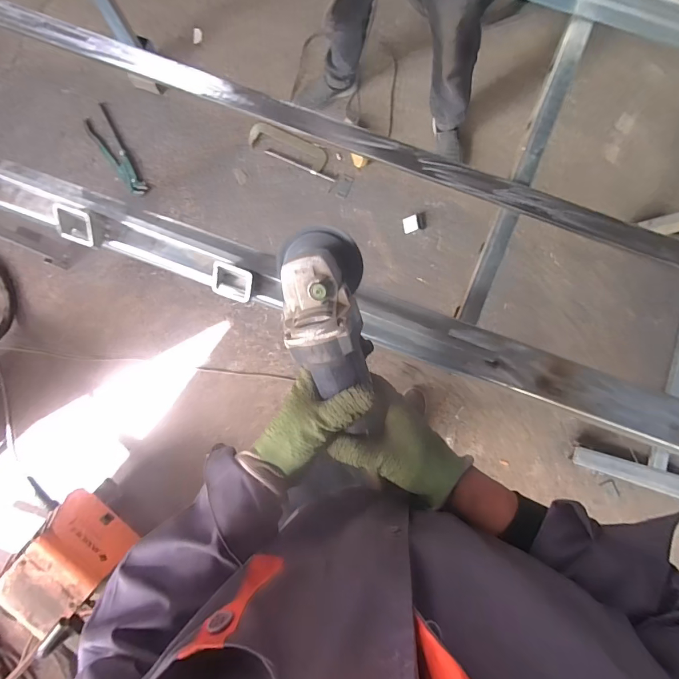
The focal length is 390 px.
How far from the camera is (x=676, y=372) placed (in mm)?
1519

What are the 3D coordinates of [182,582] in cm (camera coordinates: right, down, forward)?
(-14.2, 21.9, 34.9)

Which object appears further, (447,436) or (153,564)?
(447,436)

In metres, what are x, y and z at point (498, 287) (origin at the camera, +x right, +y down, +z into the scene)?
(0.635, -0.211, 1.587)

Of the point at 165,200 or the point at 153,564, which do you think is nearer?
the point at 153,564

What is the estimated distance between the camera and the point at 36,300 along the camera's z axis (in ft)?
5.069

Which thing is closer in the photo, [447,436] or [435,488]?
[435,488]

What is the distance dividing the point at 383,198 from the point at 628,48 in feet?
3.640

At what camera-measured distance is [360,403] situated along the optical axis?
0.364m

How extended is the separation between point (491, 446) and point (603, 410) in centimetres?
92.4

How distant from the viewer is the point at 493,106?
6.410ft

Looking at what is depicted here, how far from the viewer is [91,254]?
155.9 cm

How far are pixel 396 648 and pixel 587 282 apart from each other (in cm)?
168.9

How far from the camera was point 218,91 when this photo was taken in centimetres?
76.8

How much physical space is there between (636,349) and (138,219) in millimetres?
1751

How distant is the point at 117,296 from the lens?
1548 millimetres

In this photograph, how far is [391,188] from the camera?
1.594 m

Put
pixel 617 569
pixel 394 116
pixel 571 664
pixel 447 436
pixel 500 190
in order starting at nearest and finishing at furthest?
1. pixel 571 664
2. pixel 617 569
3. pixel 500 190
4. pixel 447 436
5. pixel 394 116

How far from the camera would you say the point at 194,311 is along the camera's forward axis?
151.8 centimetres

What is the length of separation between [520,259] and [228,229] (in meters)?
1.169

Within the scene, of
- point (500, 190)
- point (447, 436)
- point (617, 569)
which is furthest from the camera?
point (447, 436)

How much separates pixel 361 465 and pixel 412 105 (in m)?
1.707

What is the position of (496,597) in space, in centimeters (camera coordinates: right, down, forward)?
(10.0, 16.6, 25.4)
